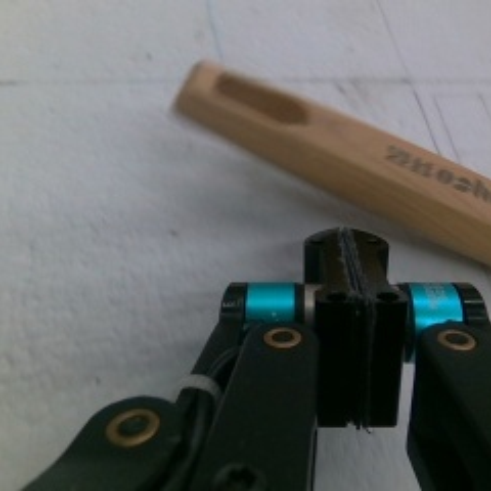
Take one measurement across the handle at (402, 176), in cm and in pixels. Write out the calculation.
True size ~ 2.0 cm
Endpoints: (385, 215), (417, 147)
Size in the image = sqrt((417 - 385)**2 + (215 - 147)**2) = 75 px
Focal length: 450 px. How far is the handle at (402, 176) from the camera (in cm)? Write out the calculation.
Distance from the camera = focal length * true size / size in the image = 450 * 2.0 / 75 = 12.0 cm
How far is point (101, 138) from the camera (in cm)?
12.2
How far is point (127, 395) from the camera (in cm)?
9.8
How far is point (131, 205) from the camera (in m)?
0.116
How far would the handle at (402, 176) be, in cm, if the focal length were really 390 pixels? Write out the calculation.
Distance from the camera = focal length * true size / size in the image = 390 * 2.0 / 75 = 10.4 cm
